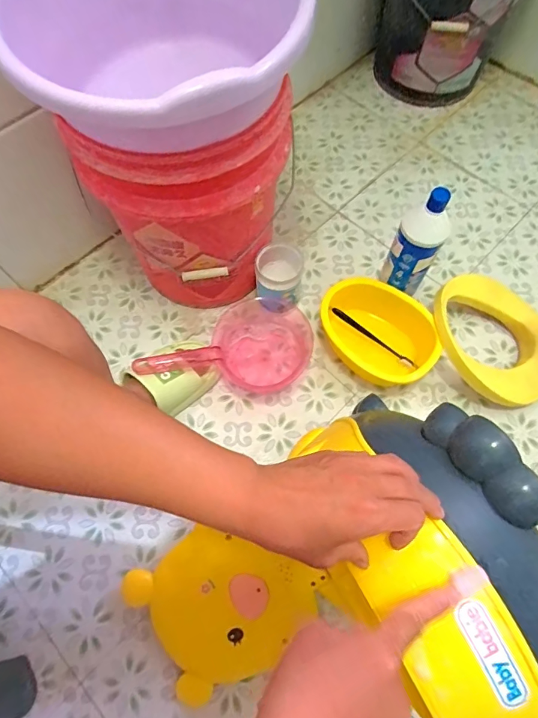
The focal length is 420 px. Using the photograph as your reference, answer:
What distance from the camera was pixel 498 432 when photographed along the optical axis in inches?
13.44

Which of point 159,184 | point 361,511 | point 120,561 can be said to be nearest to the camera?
point 361,511

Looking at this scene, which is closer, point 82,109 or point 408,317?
point 82,109

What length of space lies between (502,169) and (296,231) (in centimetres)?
52.3

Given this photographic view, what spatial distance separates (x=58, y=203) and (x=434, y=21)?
85.1 cm

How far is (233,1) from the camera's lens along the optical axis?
64.4 centimetres

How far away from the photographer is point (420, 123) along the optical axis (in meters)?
1.045

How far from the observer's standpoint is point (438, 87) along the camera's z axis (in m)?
1.018

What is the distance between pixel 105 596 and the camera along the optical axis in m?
0.635

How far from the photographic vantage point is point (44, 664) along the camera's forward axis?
0.602 m

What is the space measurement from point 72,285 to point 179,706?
2.454ft

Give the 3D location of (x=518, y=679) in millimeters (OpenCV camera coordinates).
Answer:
(182, 233, 304)

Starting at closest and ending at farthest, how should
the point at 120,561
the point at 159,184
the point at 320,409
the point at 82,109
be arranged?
the point at 82,109 → the point at 159,184 → the point at 120,561 → the point at 320,409

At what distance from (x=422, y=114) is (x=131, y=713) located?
4.379ft

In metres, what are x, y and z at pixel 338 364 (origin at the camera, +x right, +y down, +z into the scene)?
(0.132, 0.011, 0.788)

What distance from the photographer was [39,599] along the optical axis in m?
0.637

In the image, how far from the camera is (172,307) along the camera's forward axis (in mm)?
830

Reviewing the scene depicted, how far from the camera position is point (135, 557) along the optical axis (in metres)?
0.650

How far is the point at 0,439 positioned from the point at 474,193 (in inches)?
40.84

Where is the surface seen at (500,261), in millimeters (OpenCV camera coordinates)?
(483, -204, 872)

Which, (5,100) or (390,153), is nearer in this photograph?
(5,100)

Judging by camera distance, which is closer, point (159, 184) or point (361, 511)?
point (361, 511)

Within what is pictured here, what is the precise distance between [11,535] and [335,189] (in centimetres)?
91.3
